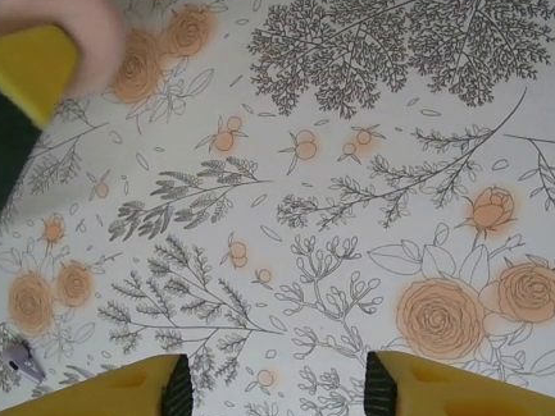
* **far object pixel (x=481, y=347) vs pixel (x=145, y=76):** Pixel (x=145, y=76).
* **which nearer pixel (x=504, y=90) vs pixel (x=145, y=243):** Pixel (x=504, y=90).
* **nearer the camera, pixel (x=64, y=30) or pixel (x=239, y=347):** Pixel (x=64, y=30).
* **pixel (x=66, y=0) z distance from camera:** 18.7 centimeters.
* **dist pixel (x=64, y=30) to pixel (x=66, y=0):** 1.1 centimeters.
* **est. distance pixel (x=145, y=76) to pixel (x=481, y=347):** 23.1 centimeters.
